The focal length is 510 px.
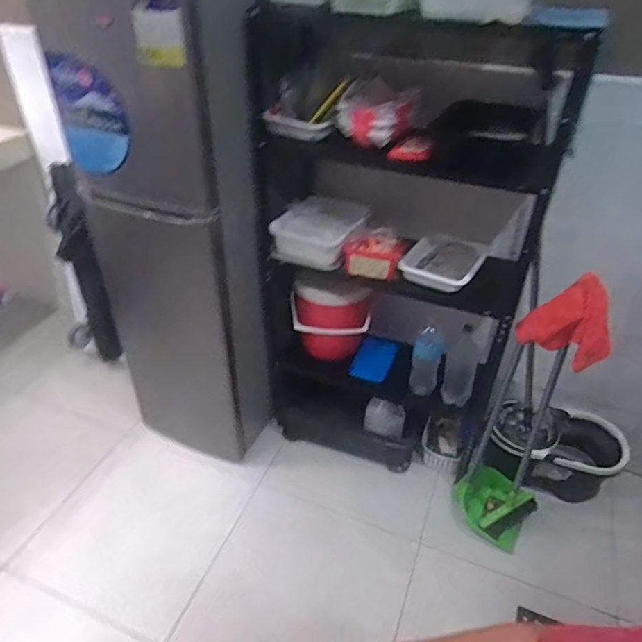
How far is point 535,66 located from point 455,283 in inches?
21.71

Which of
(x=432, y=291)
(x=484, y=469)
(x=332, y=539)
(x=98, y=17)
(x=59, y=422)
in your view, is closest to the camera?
(x=98, y=17)

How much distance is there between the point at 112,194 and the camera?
1.40 m

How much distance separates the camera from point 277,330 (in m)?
1.76

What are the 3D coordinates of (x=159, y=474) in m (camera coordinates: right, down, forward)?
(-0.577, 0.547, 1.780)

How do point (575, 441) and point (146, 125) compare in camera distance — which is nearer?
point (146, 125)

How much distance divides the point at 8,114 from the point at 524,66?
1999mm

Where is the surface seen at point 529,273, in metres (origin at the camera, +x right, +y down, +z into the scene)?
(0.663, -0.149, 1.627)

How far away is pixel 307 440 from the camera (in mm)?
1924

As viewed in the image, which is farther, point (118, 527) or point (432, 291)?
point (118, 527)

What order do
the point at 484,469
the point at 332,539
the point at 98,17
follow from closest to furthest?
the point at 98,17 < the point at 332,539 < the point at 484,469

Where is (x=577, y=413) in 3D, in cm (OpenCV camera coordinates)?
(90.9, 32.8, 181.0)

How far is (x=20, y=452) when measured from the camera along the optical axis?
6.412 feet

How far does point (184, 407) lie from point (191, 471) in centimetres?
24.2

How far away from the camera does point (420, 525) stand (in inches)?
66.33

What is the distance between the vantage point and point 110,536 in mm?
1634

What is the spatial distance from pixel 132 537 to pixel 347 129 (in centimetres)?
141.3

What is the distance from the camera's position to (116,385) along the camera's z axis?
218.7cm

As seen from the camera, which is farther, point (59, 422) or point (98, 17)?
point (59, 422)

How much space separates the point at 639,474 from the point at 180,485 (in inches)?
61.69

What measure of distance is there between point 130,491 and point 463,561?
114.7 cm

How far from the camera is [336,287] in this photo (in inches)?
63.28

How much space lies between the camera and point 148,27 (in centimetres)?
109.6
